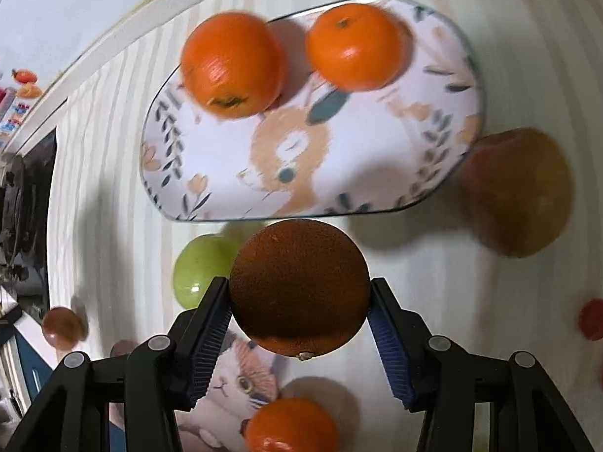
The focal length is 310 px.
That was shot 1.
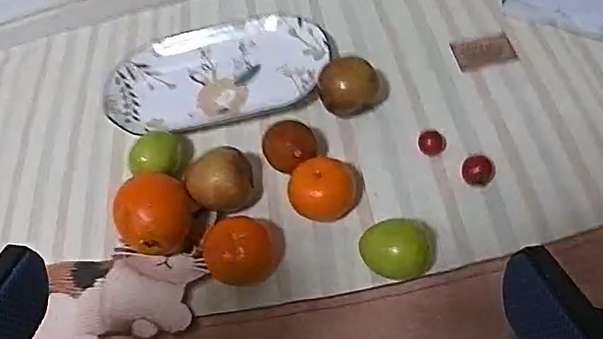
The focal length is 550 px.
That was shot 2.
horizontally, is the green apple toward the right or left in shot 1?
left

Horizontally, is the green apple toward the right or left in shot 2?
right

